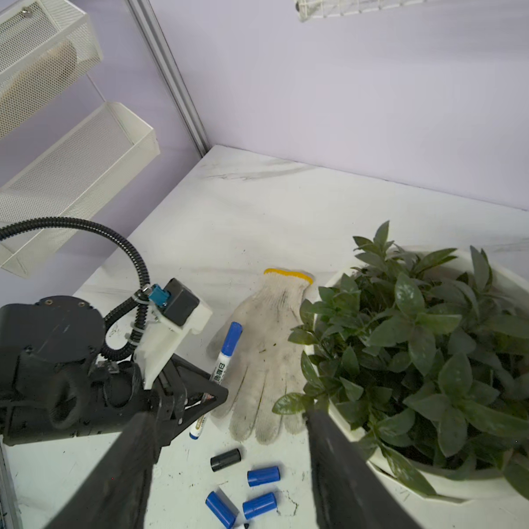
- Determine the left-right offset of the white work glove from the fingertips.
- 5.4 centimetres to the right
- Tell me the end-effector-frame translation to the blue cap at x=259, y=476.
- 3.8 centimetres to the right; 25.4 centimetres down; 12.3 centimetres forward
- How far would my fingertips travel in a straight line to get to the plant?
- 12.9 centimetres
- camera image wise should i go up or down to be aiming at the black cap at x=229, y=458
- down
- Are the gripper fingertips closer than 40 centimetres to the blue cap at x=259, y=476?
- yes
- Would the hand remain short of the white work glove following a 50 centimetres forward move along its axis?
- no
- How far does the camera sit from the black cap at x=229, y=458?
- 34.1 centimetres
